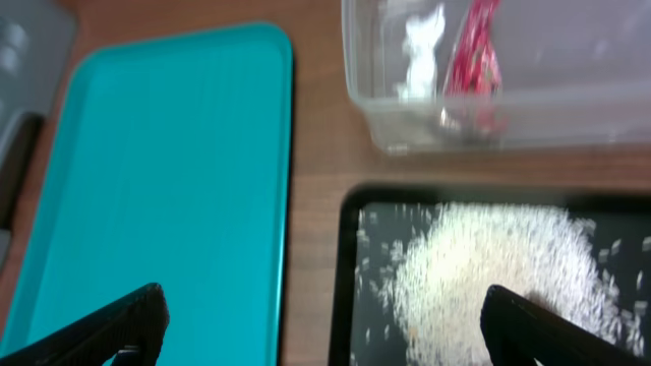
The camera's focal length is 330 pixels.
What's the horizontal offset of the teal tray at (x=164, y=204) from the tool tip in this view? (in centimetres) Tell me briefly.
17.5 cm left, roughly.
Please estimate the fingertips' distance from the black tray at (x=617, y=209). (in centimetres) Answer in a sentence.
It measures 28.7 cm.
Teleop check — nudging the hand 20 cm forward, would it still be short of the teal tray at (x=164, y=204)? (Y/N)
Y
